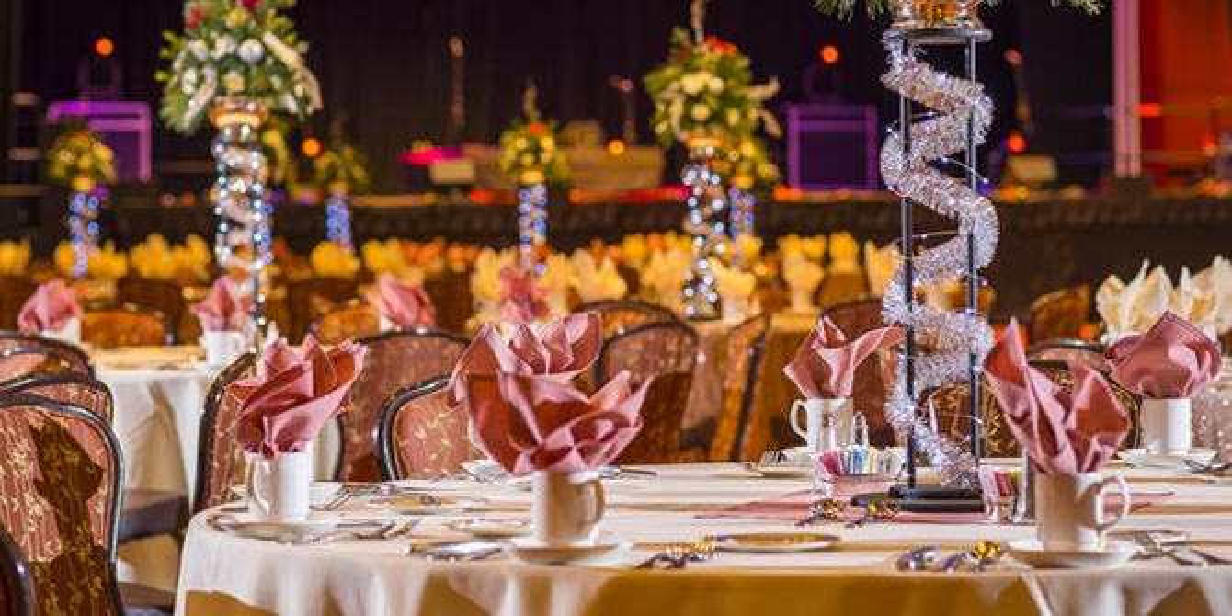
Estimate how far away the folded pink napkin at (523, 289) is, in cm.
715.2
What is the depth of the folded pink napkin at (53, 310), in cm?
749.6
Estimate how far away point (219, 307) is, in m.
6.918
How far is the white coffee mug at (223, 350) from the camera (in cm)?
686.3
